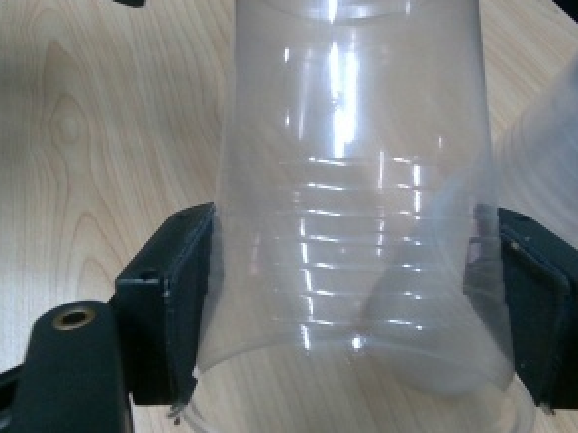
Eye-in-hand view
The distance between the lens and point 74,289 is 21 cm.
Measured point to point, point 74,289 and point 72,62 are 17 cm apart.
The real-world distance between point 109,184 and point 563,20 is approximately 46 cm.
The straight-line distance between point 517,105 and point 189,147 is 26 cm.
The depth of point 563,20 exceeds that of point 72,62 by 13 cm.
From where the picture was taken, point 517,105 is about 34 cm away.
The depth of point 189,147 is 27 cm.
